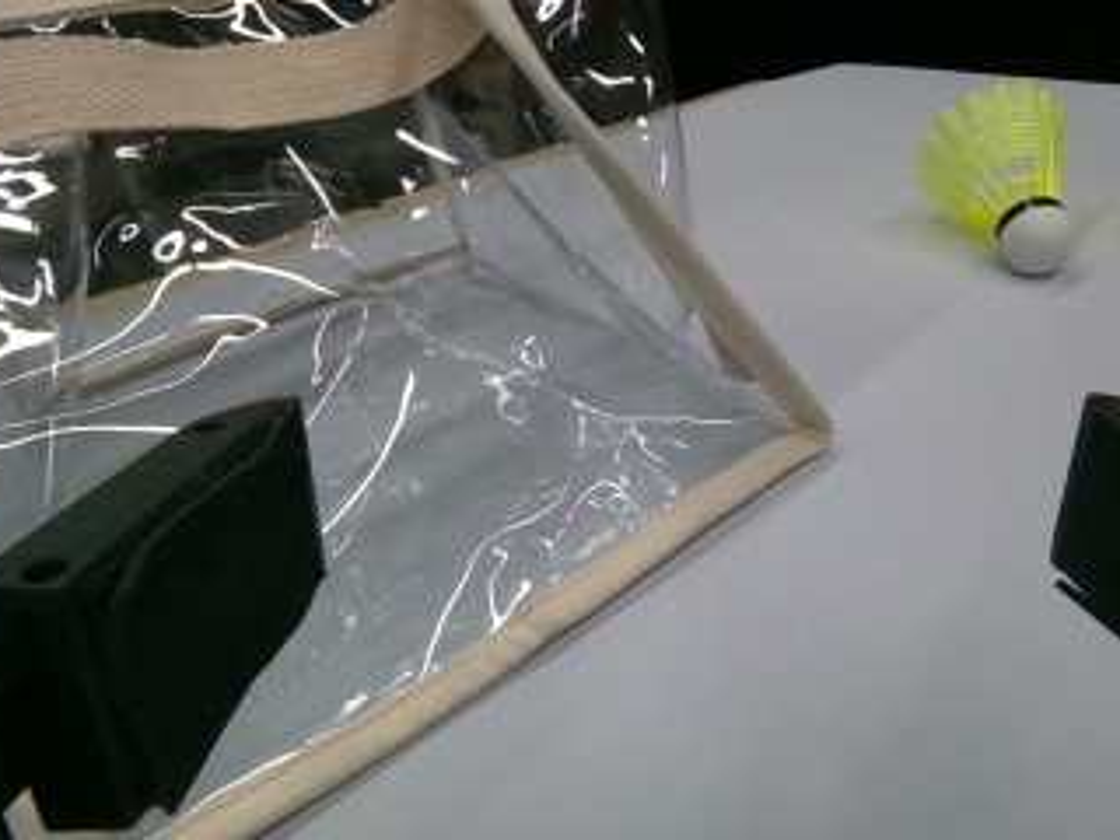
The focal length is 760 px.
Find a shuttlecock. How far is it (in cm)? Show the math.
Location: (992, 152)
Edge pixels: (918, 185), (1058, 176)
Span in the image = √((1058 - 918)² + (185 - 176)²) = 140 px
Real span ≈ 5.9 cm
Distance from the camera = focal length · real span / span in the image = 760 · 5.9 / 140 = 32.0 cm
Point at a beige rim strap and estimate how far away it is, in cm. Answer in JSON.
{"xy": [85, 82], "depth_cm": 17.3}
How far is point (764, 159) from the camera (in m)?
0.46
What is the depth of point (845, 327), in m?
0.29
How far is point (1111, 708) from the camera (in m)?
0.15
